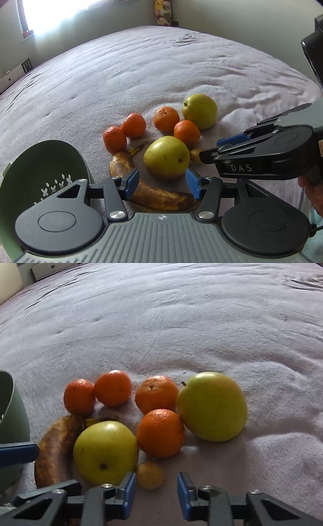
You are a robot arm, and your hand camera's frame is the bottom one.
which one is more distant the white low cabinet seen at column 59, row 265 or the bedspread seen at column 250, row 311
The white low cabinet is the farther one.
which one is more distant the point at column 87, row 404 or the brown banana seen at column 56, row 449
The point at column 87, row 404 is the farther one.
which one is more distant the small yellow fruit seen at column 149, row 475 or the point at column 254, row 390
The point at column 254, row 390 is the farther one.
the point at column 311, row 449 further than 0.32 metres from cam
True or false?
false
